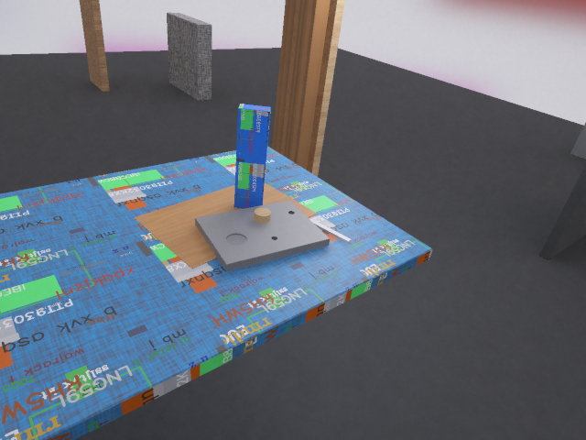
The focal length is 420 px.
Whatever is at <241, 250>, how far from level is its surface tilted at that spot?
approximately 1 deg
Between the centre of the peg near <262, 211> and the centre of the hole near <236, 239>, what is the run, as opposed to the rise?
approximately 9.2 cm
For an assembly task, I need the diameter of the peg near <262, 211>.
approximately 3.4 cm
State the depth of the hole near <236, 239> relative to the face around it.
approximately 0.3 cm
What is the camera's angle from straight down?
approximately 59 deg
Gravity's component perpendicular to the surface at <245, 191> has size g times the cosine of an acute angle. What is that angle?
approximately 90 deg
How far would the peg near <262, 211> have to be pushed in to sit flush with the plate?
approximately 1.7 cm
